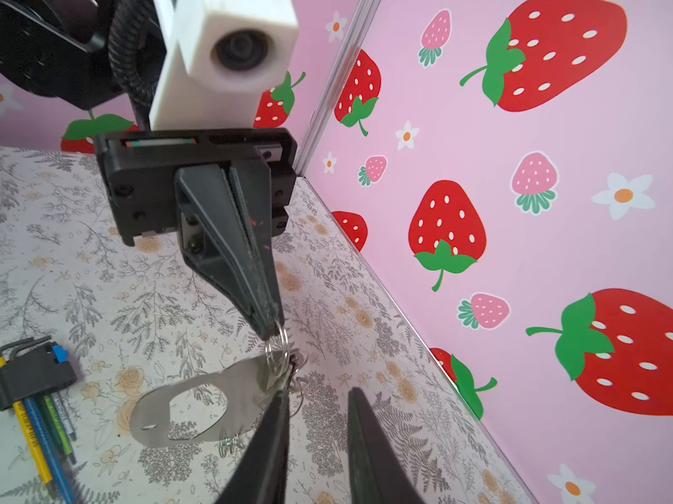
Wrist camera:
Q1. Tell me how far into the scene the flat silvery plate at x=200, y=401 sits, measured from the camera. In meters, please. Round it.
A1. I'd estimate 0.36 meters.

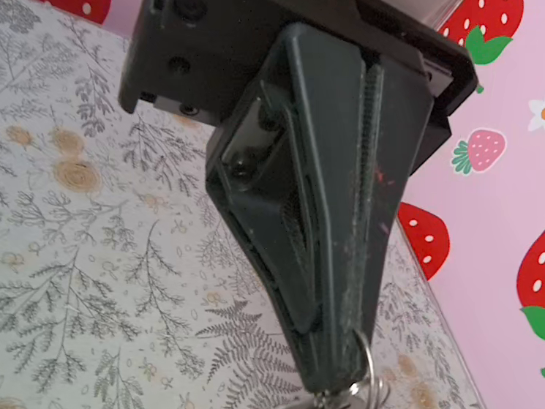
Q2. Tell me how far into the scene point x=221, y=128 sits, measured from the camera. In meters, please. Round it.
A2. I'd estimate 0.16 meters.

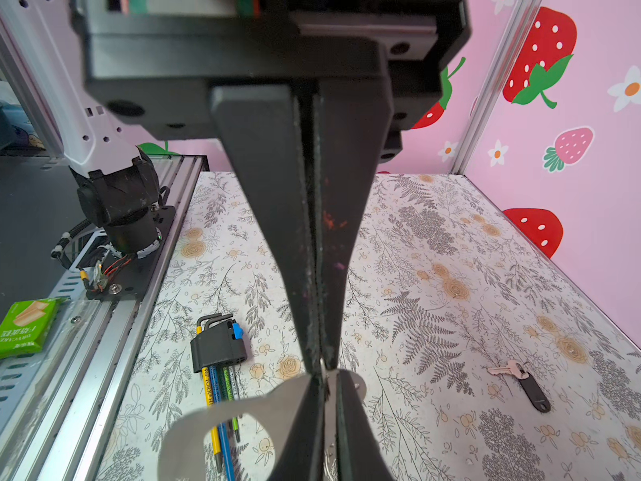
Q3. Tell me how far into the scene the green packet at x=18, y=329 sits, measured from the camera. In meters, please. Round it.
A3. I'd estimate 0.33 meters.

